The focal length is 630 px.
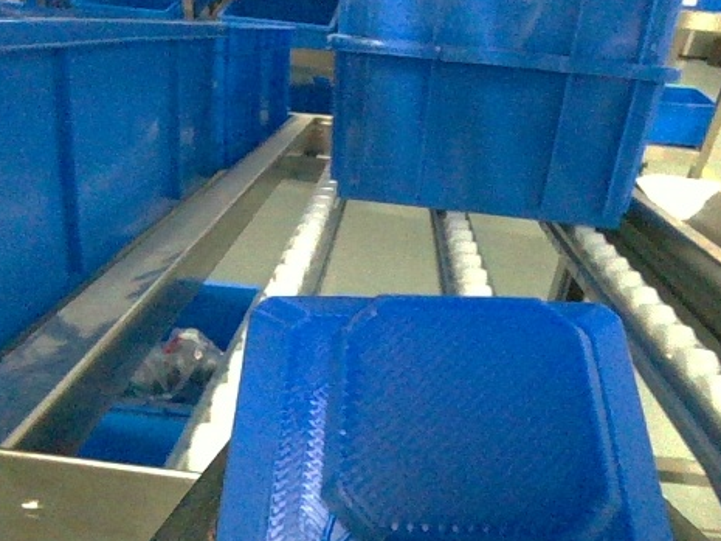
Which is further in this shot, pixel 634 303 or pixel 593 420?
pixel 634 303

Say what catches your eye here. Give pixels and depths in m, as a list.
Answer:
- stacked blue crate (510, 73): 0.635 m

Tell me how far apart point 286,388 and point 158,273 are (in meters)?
0.377

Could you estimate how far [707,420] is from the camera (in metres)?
0.380

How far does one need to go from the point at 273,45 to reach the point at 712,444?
0.749m

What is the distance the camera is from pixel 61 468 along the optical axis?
242mm

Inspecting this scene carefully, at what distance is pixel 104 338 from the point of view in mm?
333

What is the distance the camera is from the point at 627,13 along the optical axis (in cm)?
60.8

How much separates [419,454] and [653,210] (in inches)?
27.82

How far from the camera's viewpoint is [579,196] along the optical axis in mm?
682

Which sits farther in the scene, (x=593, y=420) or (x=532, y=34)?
(x=532, y=34)

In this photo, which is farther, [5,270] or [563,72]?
[563,72]

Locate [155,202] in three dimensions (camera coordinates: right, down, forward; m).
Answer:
(-0.180, -0.060, 0.556)

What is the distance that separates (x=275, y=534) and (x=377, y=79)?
0.628 metres

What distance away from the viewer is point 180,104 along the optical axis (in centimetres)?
58.2

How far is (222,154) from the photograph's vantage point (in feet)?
2.388

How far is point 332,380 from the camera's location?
0.067 meters

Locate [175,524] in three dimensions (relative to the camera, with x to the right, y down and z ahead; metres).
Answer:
(-0.021, 0.029, 0.069)
